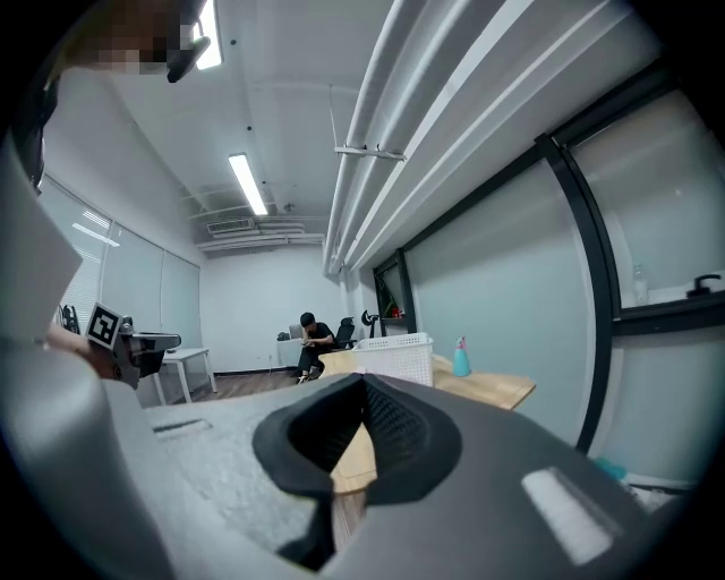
How far off is the point at <305, 310> from whoever took this picture? No need to be exact.
=> 3.7 metres
Any idea how far the basket at <397, 358> is from the point at <325, 313>? No need to be exact.
=> 3.3 metres
camera to the basket at <397, 358> distance pls
No need to be exact.
=> 0.7 metres
Which object, the point at <253, 206> or the point at <325, 313>, has more distance to the camera?
=> the point at <325, 313>
